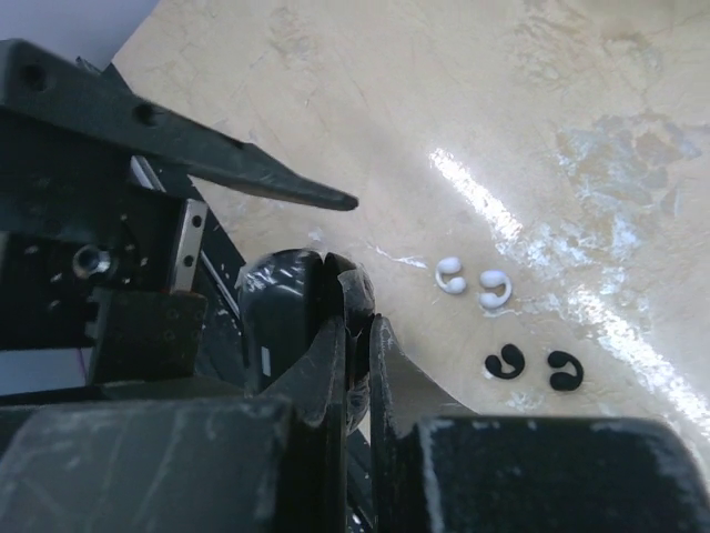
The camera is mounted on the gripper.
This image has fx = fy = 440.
Q1. what depth is the surface at (342, 163) at
[A] 248.6 cm [B] 72.8 cm [C] 39.4 cm [D] 134.5 cm
A1. C

Q2. What's the depth of the surface at (175, 109) in this frame?
[A] 49.2 cm [B] 25.0 cm
A2. A

Q3. depth from camera for the surface at (364, 244)
[A] 37.0 cm [B] 63.6 cm
A3. A

Q4. What's the depth of the surface at (467, 162) in this frame?
[A] 17.8 cm [B] 12.7 cm [C] 34.9 cm [D] 24.9 cm
A4. C

Q5. Roughly how far is the surface at (216, 347) from the surface at (175, 109) in the actual scene?
[A] 113.3 cm [B] 27.9 cm [C] 56.3 cm [D] 228.1 cm
A5. B

Q6. Which of the surface at (216, 347) and the surface at (511, 315) is the camera farther from?
[A] the surface at (216, 347) [B] the surface at (511, 315)
A6. A

